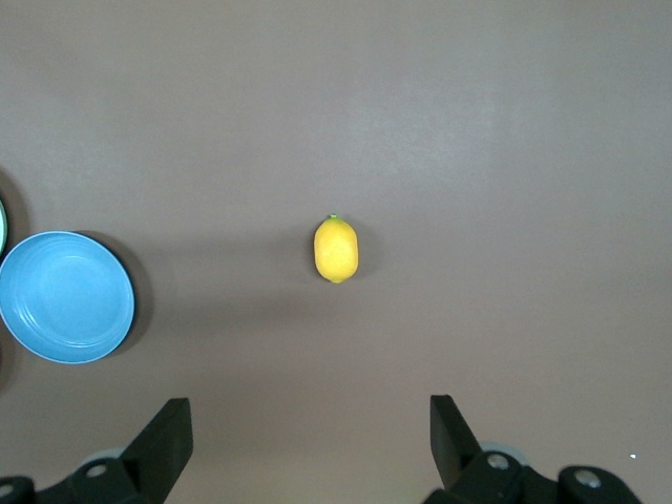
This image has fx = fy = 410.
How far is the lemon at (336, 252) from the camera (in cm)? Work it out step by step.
True size ≈ 9.1 cm
Opposite edges: (336, 215), (336, 282)
Apparent size = 282 - 215 = 67 px
Distance = focal length * true size / apparent size = 410 * 9.1 / 67 = 55.7 cm
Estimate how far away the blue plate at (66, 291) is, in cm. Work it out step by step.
True size ≈ 19.6 cm
Opposite edges: (67, 232), (67, 362)
Apparent size = 362 - 232 = 130 px
Distance = focal length * true size / apparent size = 410 * 19.6 / 130 = 61.8 cm
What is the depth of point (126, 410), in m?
0.642
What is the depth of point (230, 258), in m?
0.596
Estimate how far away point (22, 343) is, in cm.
59.8
